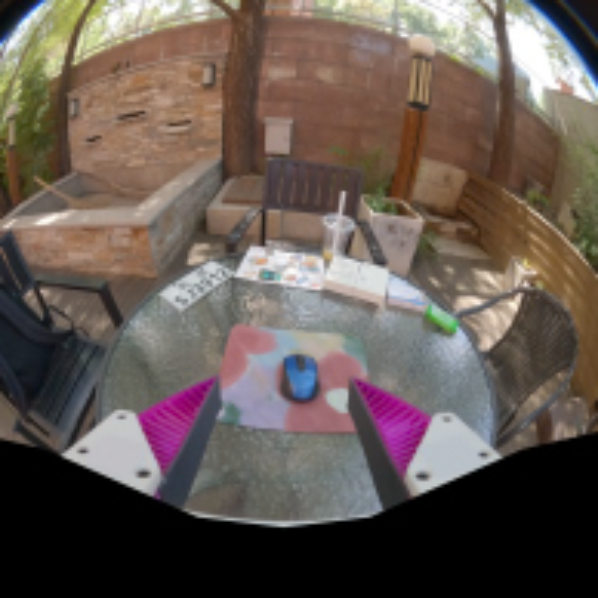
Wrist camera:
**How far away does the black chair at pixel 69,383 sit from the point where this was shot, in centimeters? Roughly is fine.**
about 59 centimeters

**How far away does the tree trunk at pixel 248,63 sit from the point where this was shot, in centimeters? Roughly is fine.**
about 203 centimeters

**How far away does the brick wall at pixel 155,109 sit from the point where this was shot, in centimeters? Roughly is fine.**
about 231 centimeters

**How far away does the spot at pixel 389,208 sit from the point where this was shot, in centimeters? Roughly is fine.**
about 189 centimeters

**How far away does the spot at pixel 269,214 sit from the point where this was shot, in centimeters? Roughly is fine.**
about 228 centimeters

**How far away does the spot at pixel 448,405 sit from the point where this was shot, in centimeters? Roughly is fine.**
about 42 centimeters

